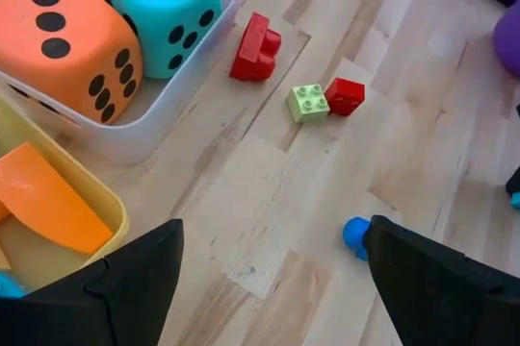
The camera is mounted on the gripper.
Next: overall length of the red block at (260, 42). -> 2.4 in.
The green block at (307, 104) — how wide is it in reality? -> 1.4 in.
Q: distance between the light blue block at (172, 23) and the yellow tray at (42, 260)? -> 8.0 in.
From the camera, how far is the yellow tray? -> 9.0 in.
